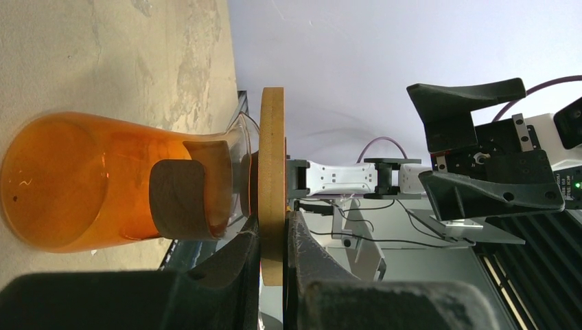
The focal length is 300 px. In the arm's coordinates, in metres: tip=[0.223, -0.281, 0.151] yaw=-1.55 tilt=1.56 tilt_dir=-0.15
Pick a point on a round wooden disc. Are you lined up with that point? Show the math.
Round wooden disc: at (272, 133)
Spot straight below the gripper: (6, 221)
Offset right in the picture ≈ -0.032 m, ignoring height (the point only appears right of the landing spot because of the viewpoint)
Offset up in the picture ≈ 0.027 m
Picture right, in the arm's axes = (cos(yaw), sin(yaw)) = (cos(-1.55), sin(-1.55)) = (0.021, -1.000)
Picture up, in the arm's axes = (-sin(yaw), cos(yaw)) = (1.000, 0.021)
Move = offset right × picture right + offset up × picture up = -0.032 × (0.021, -1.000) + 0.027 × (1.000, 0.021) = (0.026, 0.033) m
Target = tip + move = (0.223, -0.281) + (0.026, 0.033) = (0.249, -0.248) m
Length of the move = √(0.026² + 0.033²) = 0.042 m
Lined up (within 0.02 m)? 0.042 ≥ 0.02, so no
